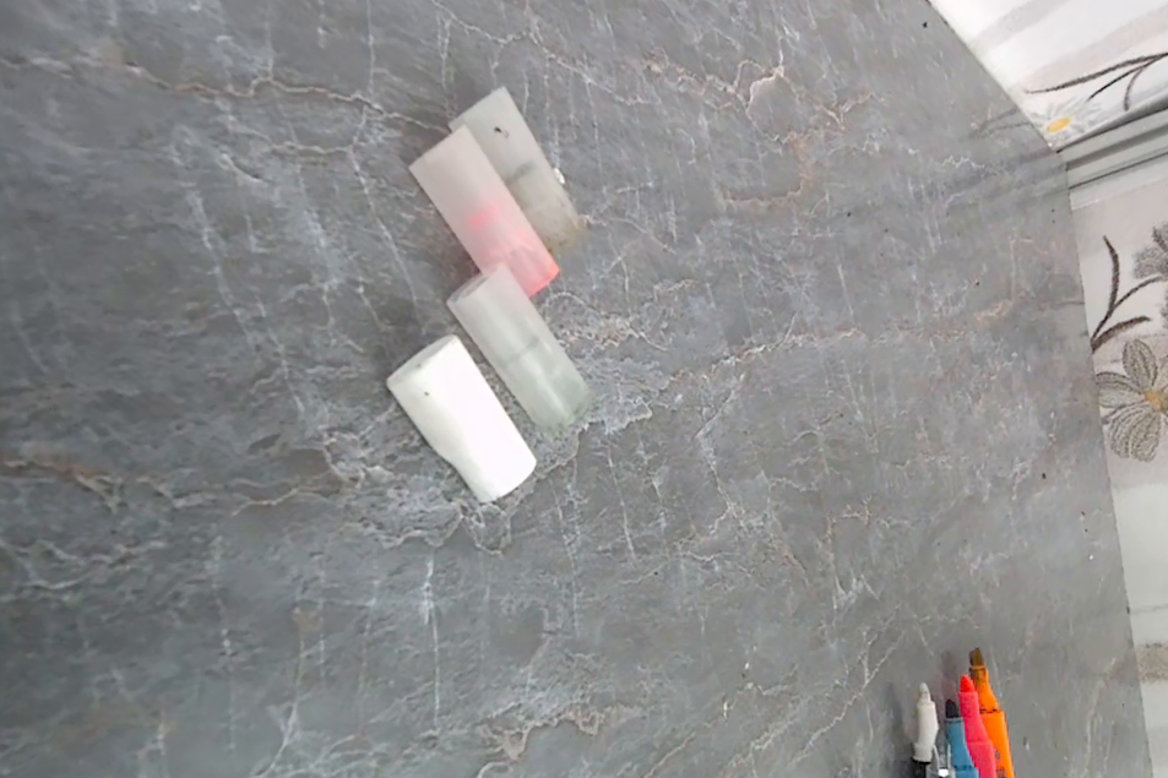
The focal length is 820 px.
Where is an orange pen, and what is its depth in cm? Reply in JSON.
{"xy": [990, 711], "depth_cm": 36.3}
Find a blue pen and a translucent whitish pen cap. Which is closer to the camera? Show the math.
Blue pen: pixel (941, 772), depth ≈ 31.1 cm
Translucent whitish pen cap: pixel (444, 395), depth ≈ 16.3 cm
Compare the depths: 16.3 < 31.1
Closer: translucent whitish pen cap
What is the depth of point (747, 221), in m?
0.283
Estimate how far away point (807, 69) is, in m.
0.335
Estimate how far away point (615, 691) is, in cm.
20.4
